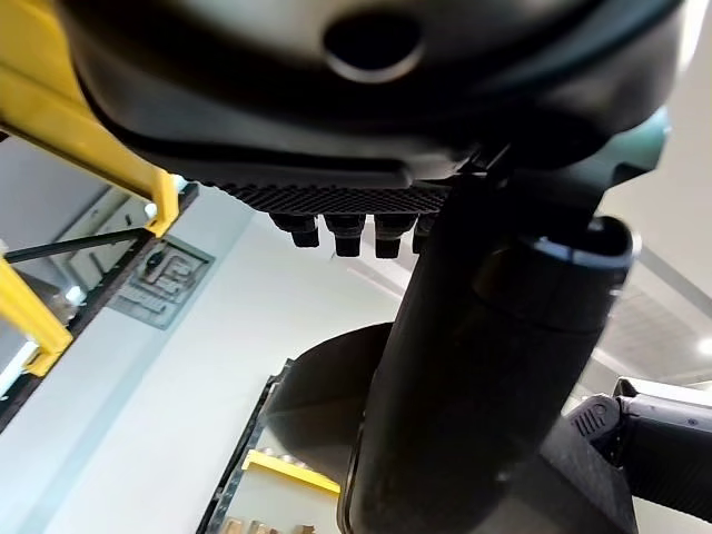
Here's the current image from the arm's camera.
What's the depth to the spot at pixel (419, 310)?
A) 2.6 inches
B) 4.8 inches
A
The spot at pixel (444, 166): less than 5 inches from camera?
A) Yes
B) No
A
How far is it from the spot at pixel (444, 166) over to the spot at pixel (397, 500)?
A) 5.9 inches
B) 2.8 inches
B
